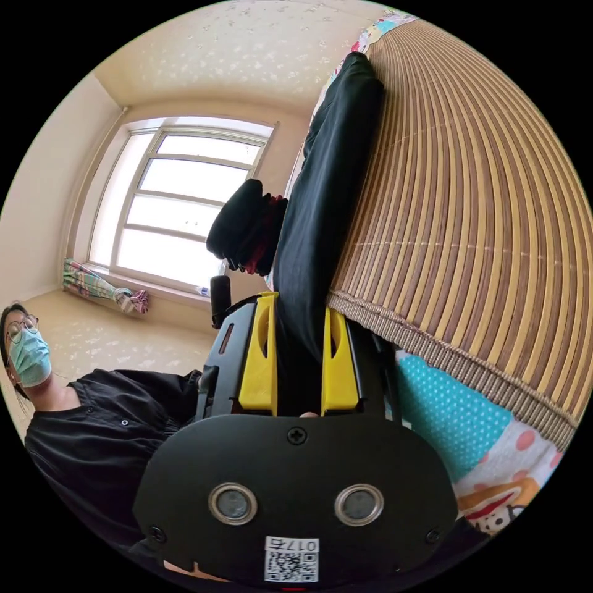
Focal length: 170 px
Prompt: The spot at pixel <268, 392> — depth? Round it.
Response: 6 cm

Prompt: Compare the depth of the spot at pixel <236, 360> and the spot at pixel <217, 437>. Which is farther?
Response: the spot at pixel <236, 360>

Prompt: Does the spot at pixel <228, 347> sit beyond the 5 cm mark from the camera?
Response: yes

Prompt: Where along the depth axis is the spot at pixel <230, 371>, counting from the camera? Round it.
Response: 7 cm

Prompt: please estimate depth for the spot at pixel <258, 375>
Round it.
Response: 7 cm

